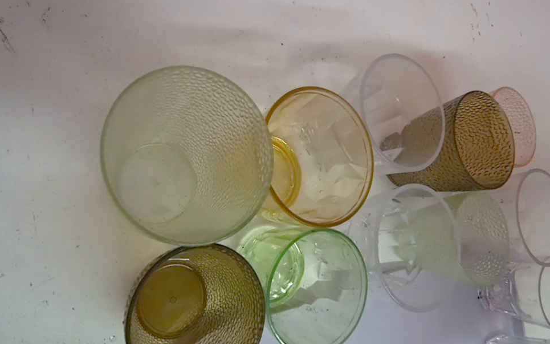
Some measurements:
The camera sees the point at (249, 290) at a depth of 229 mm.
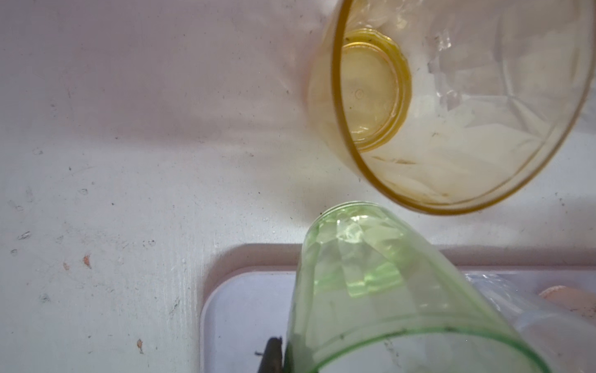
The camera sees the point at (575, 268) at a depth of 221 mm.
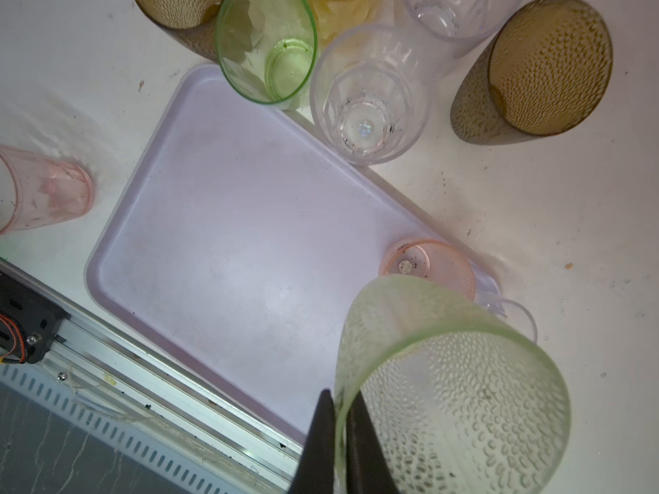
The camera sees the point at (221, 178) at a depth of 295 mm.
